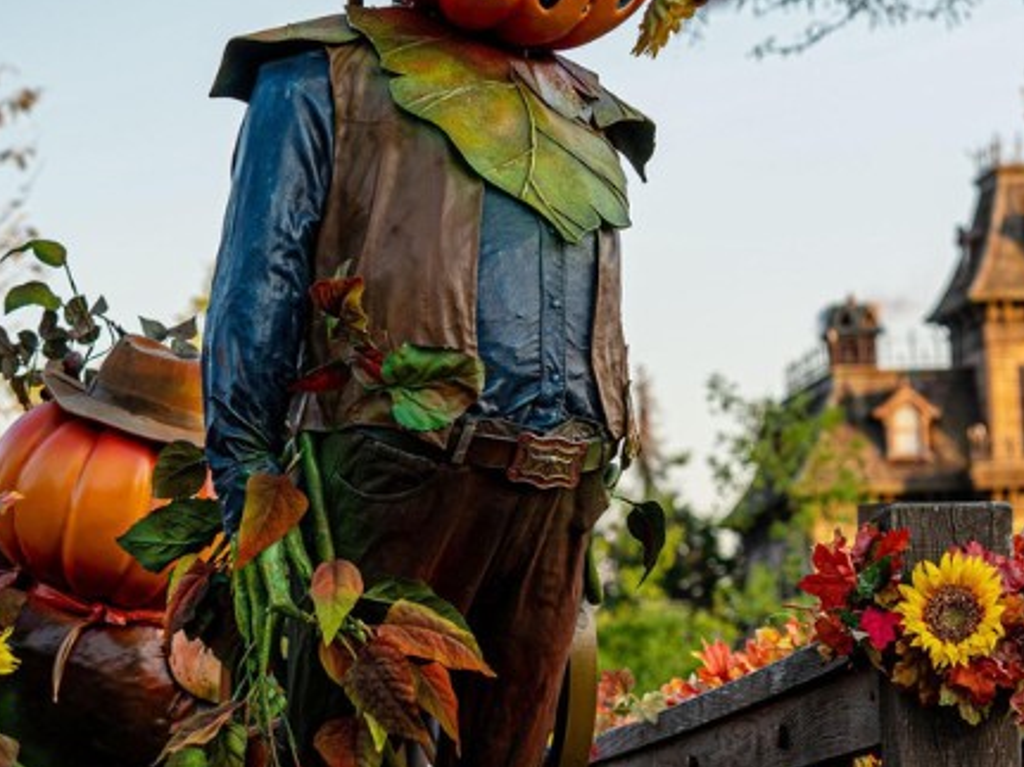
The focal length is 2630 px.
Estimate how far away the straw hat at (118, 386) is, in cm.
527.0
